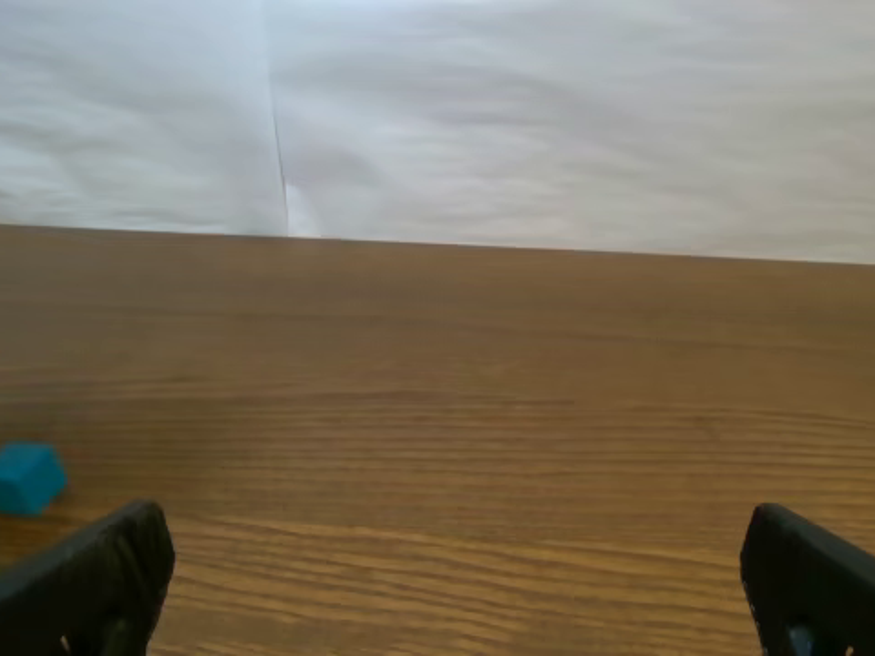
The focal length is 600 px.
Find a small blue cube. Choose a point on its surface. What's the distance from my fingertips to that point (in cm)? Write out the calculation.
Where the fingertips would meet: pixel (456, 518), depth ≈ 9.9 cm
Small blue cube: pixel (22, 480), depth ≈ 30.7 cm
Forward = object depth - fingertip depth = 30.7 - 9.9 = 20.8 cm
Right of the fingertips ≈ -22.4 cm
Down from the fingertips ≈ 4.5 cm
Total distance = √(forward² + right² + down²) = √(20.8² + (-22.4)² + 4.5²) = 30.9 cm
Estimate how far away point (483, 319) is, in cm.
50.4
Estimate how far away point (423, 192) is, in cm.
61.0
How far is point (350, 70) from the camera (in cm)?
55.5
